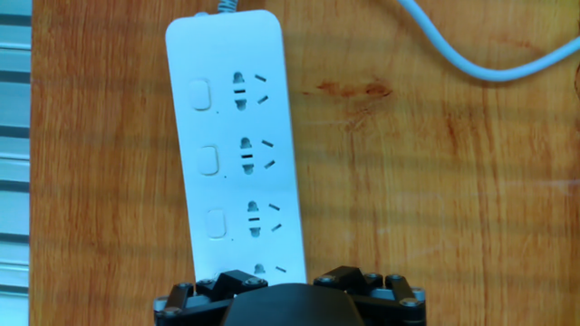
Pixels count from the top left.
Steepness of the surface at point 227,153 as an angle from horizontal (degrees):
0
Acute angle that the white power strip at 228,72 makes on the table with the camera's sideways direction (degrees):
84
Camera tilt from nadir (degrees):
5
